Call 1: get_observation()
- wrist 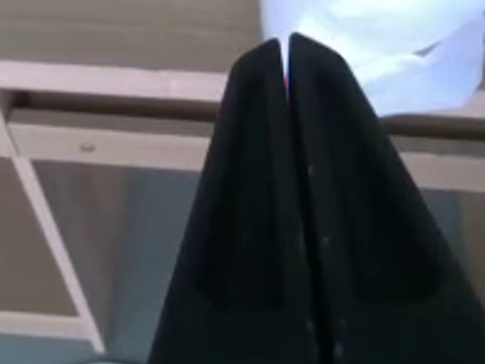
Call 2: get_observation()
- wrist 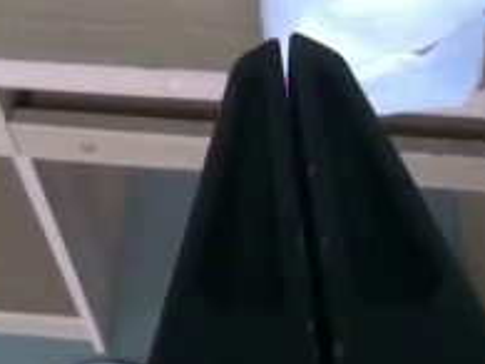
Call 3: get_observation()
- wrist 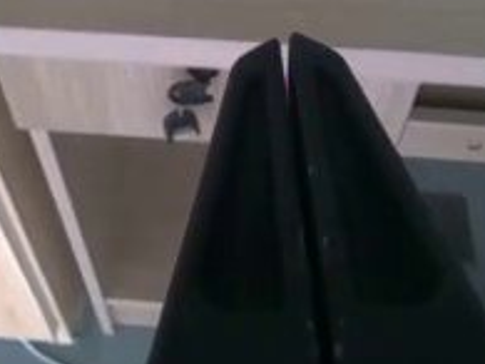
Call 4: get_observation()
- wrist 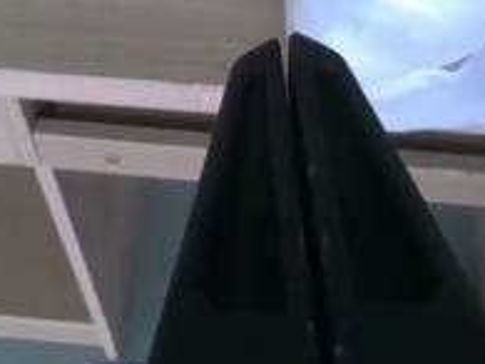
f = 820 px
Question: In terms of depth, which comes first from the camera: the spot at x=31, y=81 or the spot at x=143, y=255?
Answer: the spot at x=31, y=81

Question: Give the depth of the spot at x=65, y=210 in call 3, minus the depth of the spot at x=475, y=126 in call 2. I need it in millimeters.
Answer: 201 mm

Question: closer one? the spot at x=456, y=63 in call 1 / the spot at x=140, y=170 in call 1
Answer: the spot at x=456, y=63 in call 1

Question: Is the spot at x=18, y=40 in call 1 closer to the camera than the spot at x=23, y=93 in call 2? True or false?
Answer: true

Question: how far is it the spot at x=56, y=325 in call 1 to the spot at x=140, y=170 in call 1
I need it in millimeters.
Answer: 299 mm

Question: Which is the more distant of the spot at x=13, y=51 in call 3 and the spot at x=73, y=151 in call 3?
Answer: the spot at x=73, y=151 in call 3

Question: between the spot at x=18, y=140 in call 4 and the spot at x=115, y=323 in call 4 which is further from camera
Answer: the spot at x=115, y=323 in call 4

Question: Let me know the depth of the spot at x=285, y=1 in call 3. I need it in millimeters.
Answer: 509 mm

